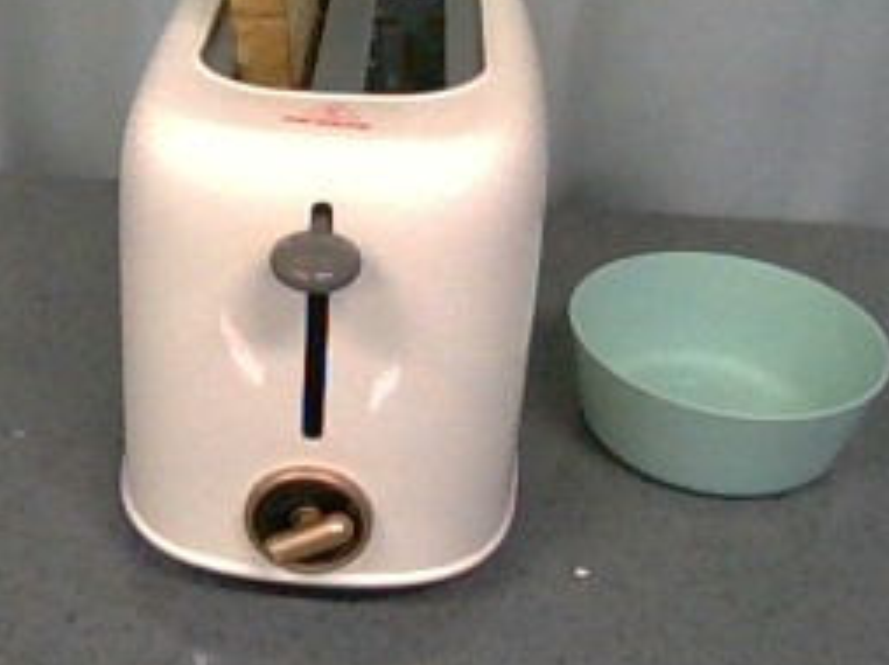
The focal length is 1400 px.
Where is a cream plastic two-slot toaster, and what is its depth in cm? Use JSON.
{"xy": [327, 239], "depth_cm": 36.9}
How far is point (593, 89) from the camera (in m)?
0.705
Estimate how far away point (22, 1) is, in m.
0.707
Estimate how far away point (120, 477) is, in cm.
51.5
